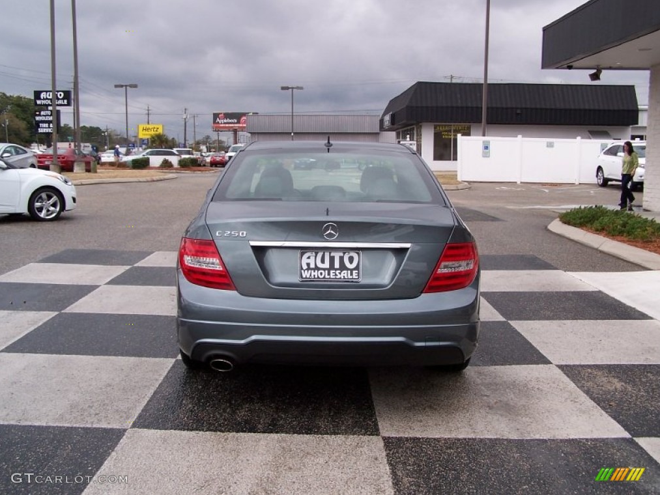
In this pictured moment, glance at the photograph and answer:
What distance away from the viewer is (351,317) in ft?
10.6

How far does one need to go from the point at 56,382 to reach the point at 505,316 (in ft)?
12.8

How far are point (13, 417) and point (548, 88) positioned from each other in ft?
129

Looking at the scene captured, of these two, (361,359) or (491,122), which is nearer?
(361,359)

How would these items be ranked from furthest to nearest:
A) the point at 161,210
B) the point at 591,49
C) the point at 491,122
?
the point at 491,122
the point at 161,210
the point at 591,49

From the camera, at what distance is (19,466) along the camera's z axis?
9.82 feet

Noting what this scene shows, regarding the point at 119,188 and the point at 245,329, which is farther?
the point at 119,188

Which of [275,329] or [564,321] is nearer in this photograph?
[275,329]

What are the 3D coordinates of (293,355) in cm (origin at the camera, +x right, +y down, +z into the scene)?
(-20, 59, 328)

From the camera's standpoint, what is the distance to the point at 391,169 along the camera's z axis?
4.28 metres

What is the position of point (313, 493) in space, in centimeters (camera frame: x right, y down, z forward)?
(-8, 115, 282)

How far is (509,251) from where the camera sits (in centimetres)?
919

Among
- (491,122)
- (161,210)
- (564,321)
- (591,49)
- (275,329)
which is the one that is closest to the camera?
(275,329)

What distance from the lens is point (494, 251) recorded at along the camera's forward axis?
9.11 m

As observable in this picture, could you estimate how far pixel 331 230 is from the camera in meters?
3.33

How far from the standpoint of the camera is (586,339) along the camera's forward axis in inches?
202

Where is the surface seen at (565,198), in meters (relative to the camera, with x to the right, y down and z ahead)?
(7.52, -1.55, 19.30)

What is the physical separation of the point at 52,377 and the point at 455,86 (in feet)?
121

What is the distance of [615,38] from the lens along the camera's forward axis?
1039cm

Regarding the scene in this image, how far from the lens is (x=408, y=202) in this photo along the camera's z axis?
3.87 metres

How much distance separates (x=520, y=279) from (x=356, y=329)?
461 centimetres

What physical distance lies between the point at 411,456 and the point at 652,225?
8145 mm

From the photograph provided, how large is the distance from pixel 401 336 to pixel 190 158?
46.4 m
